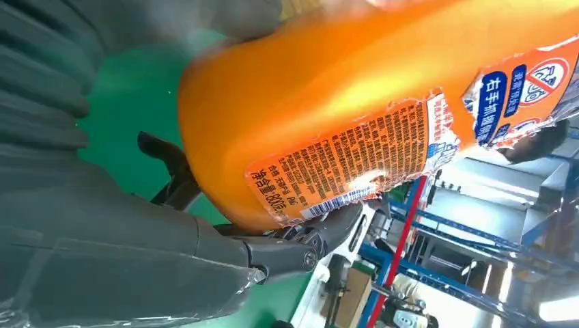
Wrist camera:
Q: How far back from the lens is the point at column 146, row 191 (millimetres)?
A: 299 millimetres from the camera.
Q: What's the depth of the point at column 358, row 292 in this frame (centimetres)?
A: Maybe 111 centimetres.
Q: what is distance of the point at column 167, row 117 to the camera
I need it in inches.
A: 12 inches.
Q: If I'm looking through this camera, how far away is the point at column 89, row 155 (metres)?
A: It's roughly 0.24 metres from the lens.
